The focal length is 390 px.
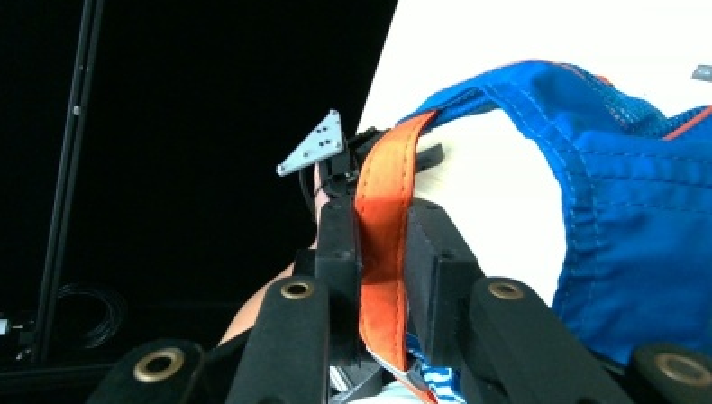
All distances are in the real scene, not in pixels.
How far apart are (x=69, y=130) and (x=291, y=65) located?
588mm

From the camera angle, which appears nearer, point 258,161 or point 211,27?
point 211,27

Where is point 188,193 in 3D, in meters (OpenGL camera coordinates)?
(-0.500, 0.024, -1.153)

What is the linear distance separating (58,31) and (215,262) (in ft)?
2.46

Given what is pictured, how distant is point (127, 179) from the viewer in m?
1.06

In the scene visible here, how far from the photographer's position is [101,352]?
116.7 cm

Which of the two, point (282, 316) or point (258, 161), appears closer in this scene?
point (282, 316)

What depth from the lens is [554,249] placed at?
356mm

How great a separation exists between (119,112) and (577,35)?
1.03 m

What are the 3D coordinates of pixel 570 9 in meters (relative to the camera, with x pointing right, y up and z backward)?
(0.203, 0.182, -0.375)

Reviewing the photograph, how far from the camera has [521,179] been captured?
391 millimetres

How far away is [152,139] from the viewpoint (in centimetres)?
104.8

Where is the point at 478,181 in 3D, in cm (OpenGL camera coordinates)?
(13.3, 2.3, -43.2)

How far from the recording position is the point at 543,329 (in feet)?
0.20

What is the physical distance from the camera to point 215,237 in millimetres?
1246

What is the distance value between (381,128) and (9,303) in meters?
1.15

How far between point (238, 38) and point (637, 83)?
968 millimetres

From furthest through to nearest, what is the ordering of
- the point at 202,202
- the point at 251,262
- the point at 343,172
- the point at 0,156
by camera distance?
the point at 251,262, the point at 202,202, the point at 0,156, the point at 343,172

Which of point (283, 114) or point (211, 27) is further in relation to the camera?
point (283, 114)

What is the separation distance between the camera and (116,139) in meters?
1.01

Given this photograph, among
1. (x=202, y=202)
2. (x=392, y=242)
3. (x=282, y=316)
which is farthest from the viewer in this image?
(x=202, y=202)

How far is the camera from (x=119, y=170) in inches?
40.97

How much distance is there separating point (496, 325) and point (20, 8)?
1158 mm
